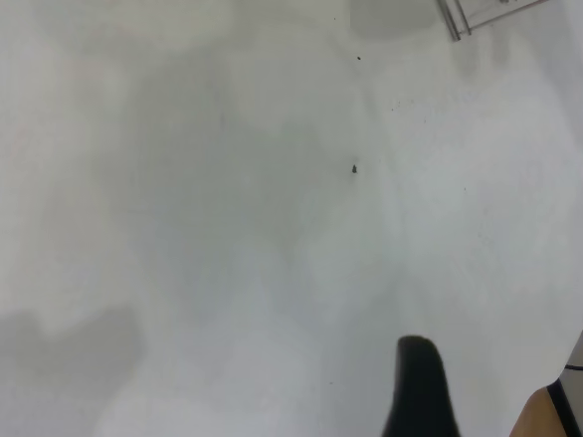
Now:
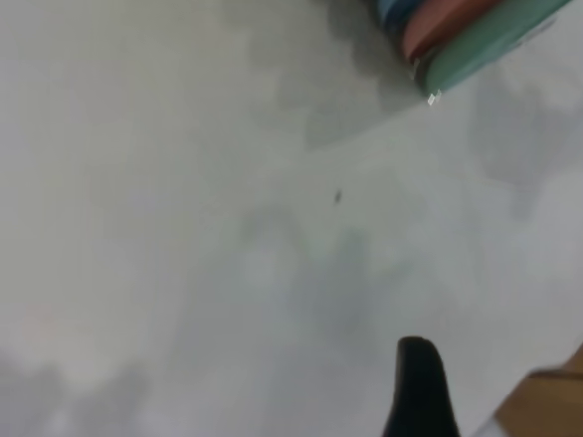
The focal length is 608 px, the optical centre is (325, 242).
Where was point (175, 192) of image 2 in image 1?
[128, 145]
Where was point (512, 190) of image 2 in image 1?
[522, 161]
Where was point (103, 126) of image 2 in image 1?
out of view
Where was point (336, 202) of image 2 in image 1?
[351, 171]
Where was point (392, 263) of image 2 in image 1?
[411, 258]
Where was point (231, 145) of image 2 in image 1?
[214, 70]
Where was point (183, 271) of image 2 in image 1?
[142, 284]
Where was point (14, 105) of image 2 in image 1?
out of view
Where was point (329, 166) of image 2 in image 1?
[343, 116]
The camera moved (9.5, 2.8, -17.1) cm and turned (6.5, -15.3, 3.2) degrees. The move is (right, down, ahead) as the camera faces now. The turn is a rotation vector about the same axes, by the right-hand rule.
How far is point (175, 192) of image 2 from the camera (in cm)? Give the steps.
Match in image 1: (128, 145)
Lens distortion: small
Without the rotation = (128, 145) rotated by (-6.5, 15.3, -3.2) degrees = (295, 224)
Disparity in x = 295 − 175 = 120 px
Pixels from centre = 295 − 325 = -30 px
Depth = (focal length × move right − pixels from centre × move ahead) / disparity = (608 × 9.5 − (-30) × (-17.1)) / 120 = (5776 − 513) / 120 = 5263 / 120 = 43.9 cm
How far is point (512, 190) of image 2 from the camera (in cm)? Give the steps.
Match in image 1: (522, 161)
Lens distortion: small
Without the rotation = (522, 161) rotated by (-6.5, 15.3, -3.2) degrees = (717, 208)
Disparity in x = 717 − 512 = 205 px
Pixels from centre = 717 − 325 = 392 px
Depth = (focal length × move right − pixels from centre × move ahead) / disparity = (608 × 9.5 − 392 × (-17.1)) / 205 = (5776 − (-6703.2)) / 205 = 12479.2 / 205 = 60.9 cm
